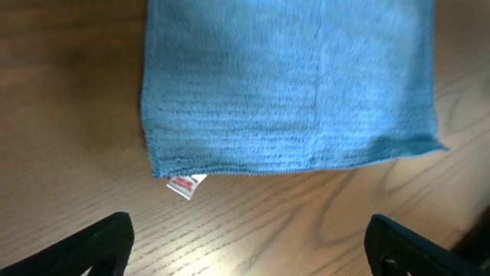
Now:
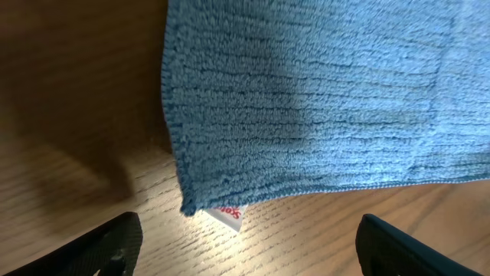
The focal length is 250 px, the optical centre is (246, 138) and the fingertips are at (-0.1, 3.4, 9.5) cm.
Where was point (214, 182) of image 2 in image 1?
[171, 161]
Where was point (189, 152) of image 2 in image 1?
[156, 144]
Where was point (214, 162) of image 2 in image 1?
[172, 151]
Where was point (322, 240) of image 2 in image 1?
[255, 213]
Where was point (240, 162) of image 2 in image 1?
[188, 152]
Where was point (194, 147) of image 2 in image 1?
[159, 141]
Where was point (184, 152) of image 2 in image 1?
[153, 143]
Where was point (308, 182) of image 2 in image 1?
[235, 167]
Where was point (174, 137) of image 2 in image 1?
[148, 136]
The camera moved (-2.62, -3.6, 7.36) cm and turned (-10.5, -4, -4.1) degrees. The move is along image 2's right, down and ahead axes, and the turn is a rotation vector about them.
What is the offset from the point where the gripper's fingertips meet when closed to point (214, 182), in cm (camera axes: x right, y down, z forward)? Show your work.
In image 1: (171, 161)
Lens distortion: small
Without the rotation = (171, 161) rotated by (10.5, 4, 4.1) degrees = (190, 110)
Shift in y = 110 - 182 = -72 px
Pixels from centre = 110 - 138 = -28 px
Depth = (focal length * move down - pixels from centre * move ahead) / shift = (250 * (-3.6) - (-28) * 7.36) / (-72) = (-900 - (-206.08)) / (-72) = -693.92 / (-72) = 9.6 cm
Right of the camera = (x - centre x) * depth / focal length = (214 - 246) * 9.6 / 250 = -1.2 cm
Down from the camera = (y - centre y) * depth / focal length = (182 - 138) * 9.6 / 250 = 1.7 cm
From the fingertips = (right, down, depth) - fingertips = (-1.2, 1.7, 9.6) - (-0.1, 3.4, 9.5) = (-1.1, -1.7, 0.1) cm
Between the fingers? maybe
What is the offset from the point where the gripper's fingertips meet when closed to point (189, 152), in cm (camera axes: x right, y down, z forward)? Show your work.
In image 1: (156, 144)
Lens distortion: small
Without the rotation = (156, 144) rotated by (10.5, 4, 4.1) degrees = (176, 92)
Shift in y = 92 - 152 = -60 px
Pixels from centre = 92 - 138 = -46 px
Depth = (focal length * move down - pixels from centre * move ahead) / shift = (250 * (-3.6) - (-46) * 7.36) / (-60) = (-900 - (-338.56)) / (-60) = -561.44 / (-60) = 9.4 cm
Right of the camera = (x - centre x) * depth / focal length = (189 - 246) * 9.4 / 250 = -2.1 cm
Down from the camera = (y - centre y) * depth / focal length = (152 - 138) * 9.4 / 250 = 0.5 cm
From the fingertips = (right, down, depth) - fingertips = (-2.1, 0.5, 9.4) - (-0.1, 3.4, 9.5) = (-2.0, -2.9, -0.1) cm
Between the fingers? no
